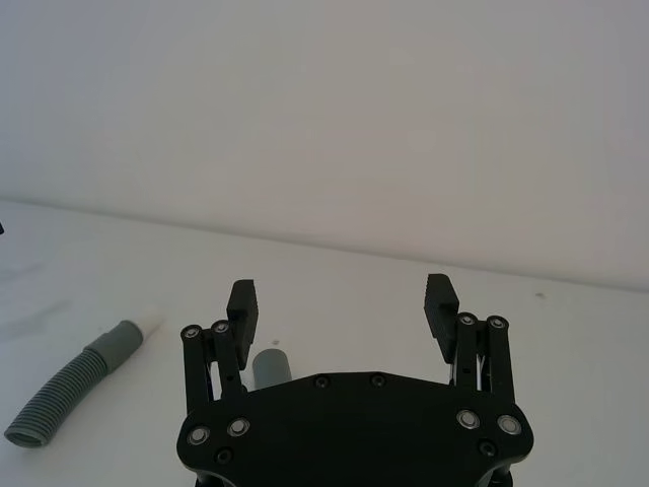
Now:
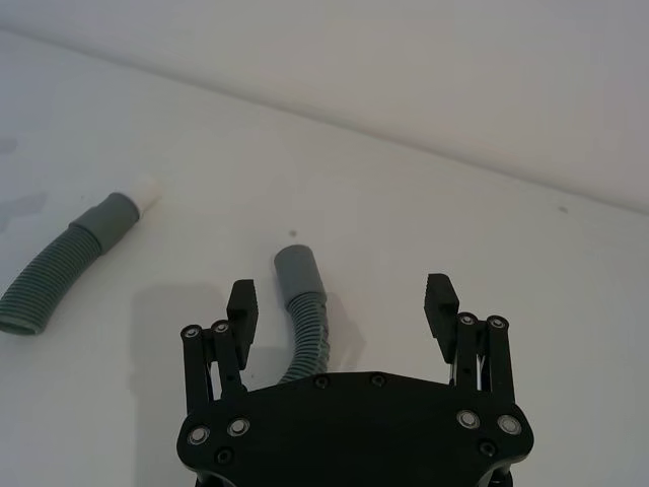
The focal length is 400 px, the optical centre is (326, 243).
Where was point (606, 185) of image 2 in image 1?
[574, 267]
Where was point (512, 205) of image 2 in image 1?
[486, 297]
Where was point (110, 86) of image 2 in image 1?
[134, 240]
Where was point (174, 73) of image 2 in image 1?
[186, 224]
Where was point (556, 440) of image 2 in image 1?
out of view
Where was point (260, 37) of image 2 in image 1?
[248, 188]
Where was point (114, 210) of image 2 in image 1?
[121, 335]
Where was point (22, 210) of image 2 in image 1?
[52, 343]
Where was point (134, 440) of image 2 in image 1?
out of view
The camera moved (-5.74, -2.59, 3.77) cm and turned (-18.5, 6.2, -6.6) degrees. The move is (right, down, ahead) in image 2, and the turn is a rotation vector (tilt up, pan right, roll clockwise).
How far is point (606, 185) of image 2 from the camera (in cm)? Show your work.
Same point in image 1: (574, 267)
Lens distortion: small
Corrected for the turn = (574, 267) rotated by (18.5, -6.2, 6.6) degrees = (525, 163)
Disparity in x = 525 − 606 = -81 px
Pixels from centre = 525 − 326 = 199 px
Depth = (focal length × move right − pixels from centre × move ahead) / disparity = (400 × (-5.74) − 199 × 3.77) / (-81) = (-2296 − 750.23) / (-81) = -3046.23 / (-81) = 37.6 cm
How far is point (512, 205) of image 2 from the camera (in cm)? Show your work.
Same point in image 1: (486, 297)
Lens distortion: small
Corrected for the turn = (486, 297) rotated by (18.5, -6.2, 6.6) degrees = (438, 182)
Disparity in x = 438 − 512 = -74 px
Pixels from centre = 438 − 326 = 112 px
Depth = (focal length × move right − pixels from centre × move ahead) / disparity = (400 × (-5.74) − 112 × 3.77) / (-74) = (-2296 − 422.24) / (-74) = -2718.24 / (-74) = 36.7 cm
